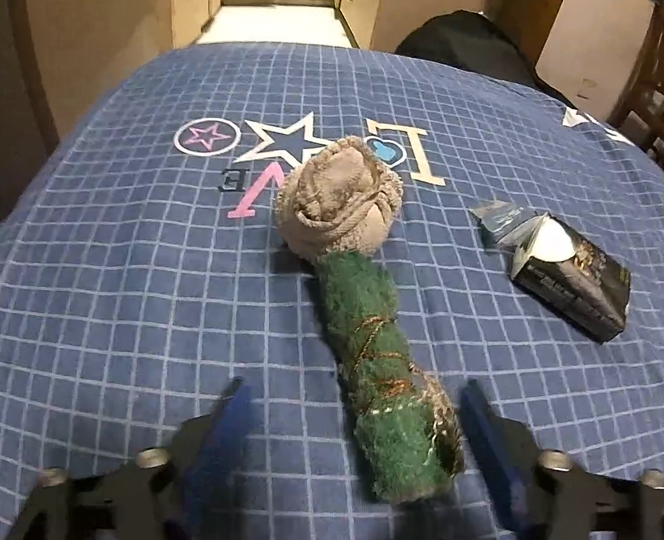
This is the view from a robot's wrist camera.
<question>Find a green-and-grey rolled cloth and give the pixel.</question>
<answer>column 387, row 360</answer>
